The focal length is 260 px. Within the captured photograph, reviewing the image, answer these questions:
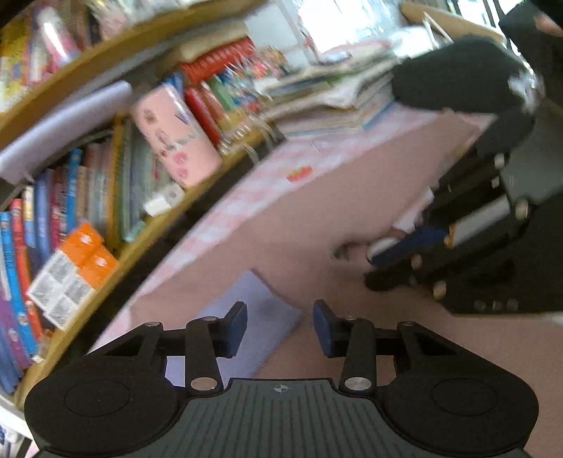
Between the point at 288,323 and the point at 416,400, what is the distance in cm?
12.6

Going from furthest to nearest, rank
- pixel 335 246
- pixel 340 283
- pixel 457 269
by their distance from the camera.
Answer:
pixel 335 246
pixel 340 283
pixel 457 269

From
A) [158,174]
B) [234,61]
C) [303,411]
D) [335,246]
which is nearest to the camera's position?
[303,411]

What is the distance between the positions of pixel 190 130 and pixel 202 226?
14.7cm

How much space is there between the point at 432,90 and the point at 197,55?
43.0 centimetres

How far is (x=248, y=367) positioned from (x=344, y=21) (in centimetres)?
168.8

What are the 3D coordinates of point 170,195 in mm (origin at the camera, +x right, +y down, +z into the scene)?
(-169, -72, 369)

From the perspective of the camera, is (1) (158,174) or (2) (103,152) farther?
(1) (158,174)

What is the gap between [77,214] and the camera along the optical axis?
0.313 metres

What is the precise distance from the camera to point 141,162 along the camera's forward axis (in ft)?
1.236

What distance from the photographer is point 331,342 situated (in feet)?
0.295

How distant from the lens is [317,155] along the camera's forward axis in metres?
0.361

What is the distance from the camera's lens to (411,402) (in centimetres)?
4.9

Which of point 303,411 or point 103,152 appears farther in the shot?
point 103,152

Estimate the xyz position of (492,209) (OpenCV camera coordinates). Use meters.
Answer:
(0.089, -0.014, 0.085)

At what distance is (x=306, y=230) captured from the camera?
236 millimetres

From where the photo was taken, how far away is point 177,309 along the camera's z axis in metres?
0.229

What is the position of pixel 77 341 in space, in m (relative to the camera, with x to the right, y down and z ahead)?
(-0.315, 0.152, 0.292)

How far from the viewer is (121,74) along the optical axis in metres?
0.345

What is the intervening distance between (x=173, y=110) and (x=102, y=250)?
0.746ft

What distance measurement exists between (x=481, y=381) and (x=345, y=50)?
0.581m

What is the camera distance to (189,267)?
0.902 ft
